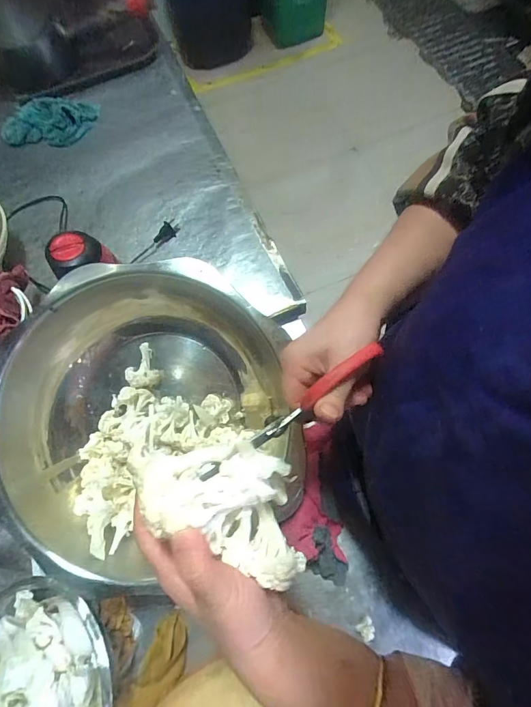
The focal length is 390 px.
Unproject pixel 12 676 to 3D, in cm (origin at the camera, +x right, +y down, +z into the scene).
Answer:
(-25.1, 31.8, 40.4)

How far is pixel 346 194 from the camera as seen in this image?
1.723 m

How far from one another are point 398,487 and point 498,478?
96mm

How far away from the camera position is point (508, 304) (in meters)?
0.207

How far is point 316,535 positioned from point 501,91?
47.0cm

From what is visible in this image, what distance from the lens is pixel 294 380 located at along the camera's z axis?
1.185 ft

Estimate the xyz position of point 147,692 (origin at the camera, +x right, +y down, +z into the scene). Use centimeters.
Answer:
(-12.8, 36.1, 44.6)

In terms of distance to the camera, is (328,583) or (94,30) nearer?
(328,583)

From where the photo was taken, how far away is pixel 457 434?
0.238 meters

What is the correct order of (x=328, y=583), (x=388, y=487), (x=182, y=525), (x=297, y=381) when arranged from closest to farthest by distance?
(x=182, y=525) < (x=388, y=487) < (x=297, y=381) < (x=328, y=583)

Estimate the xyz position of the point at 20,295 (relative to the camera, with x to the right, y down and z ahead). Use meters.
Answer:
(-0.366, -0.087, 0.569)

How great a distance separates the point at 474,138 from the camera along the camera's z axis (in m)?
0.337

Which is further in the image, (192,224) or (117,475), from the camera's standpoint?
(192,224)

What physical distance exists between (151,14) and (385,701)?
44.38 inches

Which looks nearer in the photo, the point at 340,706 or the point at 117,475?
the point at 340,706

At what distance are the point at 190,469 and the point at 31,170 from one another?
29.97 inches

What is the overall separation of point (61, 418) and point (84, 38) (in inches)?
33.04

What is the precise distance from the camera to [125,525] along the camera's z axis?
494 mm

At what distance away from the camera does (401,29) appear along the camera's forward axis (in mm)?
2093

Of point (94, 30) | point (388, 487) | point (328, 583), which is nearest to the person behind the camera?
point (388, 487)

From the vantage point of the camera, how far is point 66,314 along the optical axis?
47.4 cm

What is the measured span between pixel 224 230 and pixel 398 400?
1.639ft

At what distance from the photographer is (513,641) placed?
20.2 centimetres
